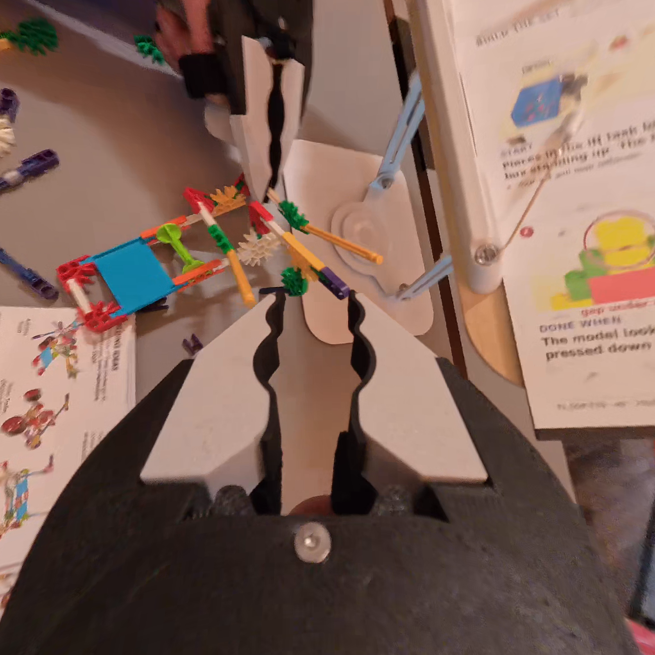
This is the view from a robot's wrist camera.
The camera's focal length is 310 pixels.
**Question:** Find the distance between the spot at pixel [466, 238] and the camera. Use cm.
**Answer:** 17.3 cm

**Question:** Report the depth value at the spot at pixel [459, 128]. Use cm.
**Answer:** 17.3 cm

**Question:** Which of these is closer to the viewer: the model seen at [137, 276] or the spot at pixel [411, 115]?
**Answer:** the model seen at [137, 276]

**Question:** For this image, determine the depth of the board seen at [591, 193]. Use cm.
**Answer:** 17.0 cm

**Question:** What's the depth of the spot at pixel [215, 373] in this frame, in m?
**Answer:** 0.086 m

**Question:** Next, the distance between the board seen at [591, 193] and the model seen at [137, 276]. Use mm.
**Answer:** 283 mm

